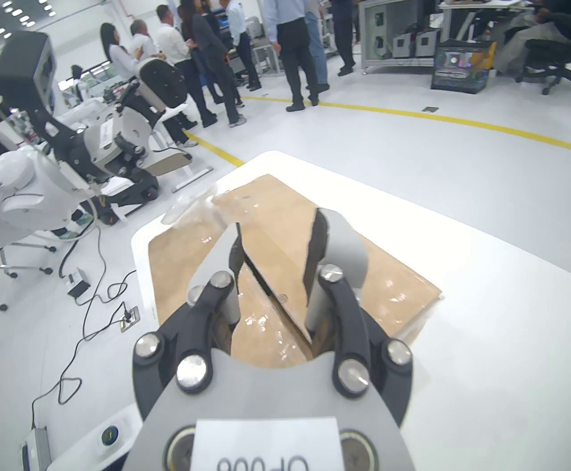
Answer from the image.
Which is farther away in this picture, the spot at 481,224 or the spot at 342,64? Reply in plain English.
Looks like the spot at 342,64.
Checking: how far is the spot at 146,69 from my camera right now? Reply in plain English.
Close to 22.9 cm.
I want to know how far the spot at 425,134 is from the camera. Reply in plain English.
176.3 cm.
